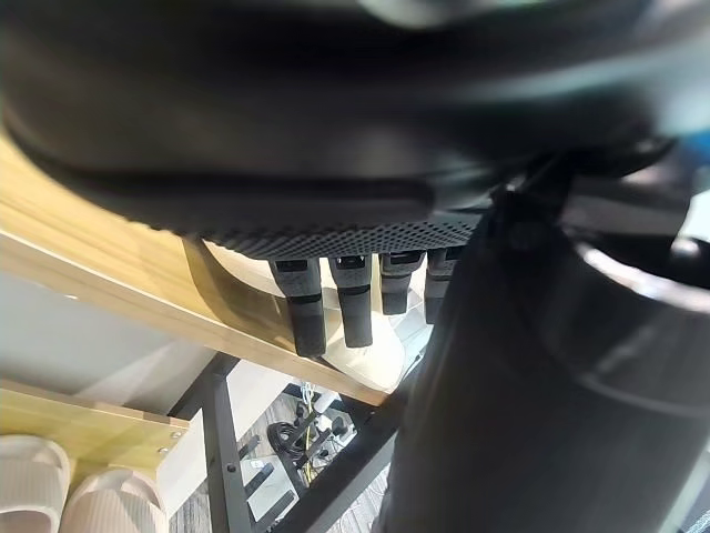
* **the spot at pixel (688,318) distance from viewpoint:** 43 millimeters
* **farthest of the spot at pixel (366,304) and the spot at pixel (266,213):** the spot at pixel (366,304)
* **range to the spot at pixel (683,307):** 43 millimeters
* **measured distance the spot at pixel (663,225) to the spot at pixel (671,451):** 33 millimeters
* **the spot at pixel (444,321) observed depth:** 62 millimeters
